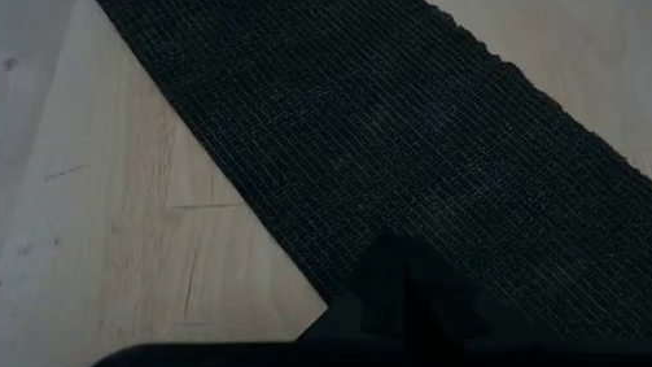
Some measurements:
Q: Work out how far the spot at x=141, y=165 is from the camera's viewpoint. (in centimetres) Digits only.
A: 13.4
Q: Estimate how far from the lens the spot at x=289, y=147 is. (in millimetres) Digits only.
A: 133
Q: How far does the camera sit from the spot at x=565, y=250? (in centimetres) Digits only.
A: 11.4
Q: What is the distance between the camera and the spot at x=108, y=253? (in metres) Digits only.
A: 0.121
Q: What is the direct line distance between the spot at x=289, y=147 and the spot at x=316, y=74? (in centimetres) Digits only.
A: 3.0
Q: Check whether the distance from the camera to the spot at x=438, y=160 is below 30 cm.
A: Yes
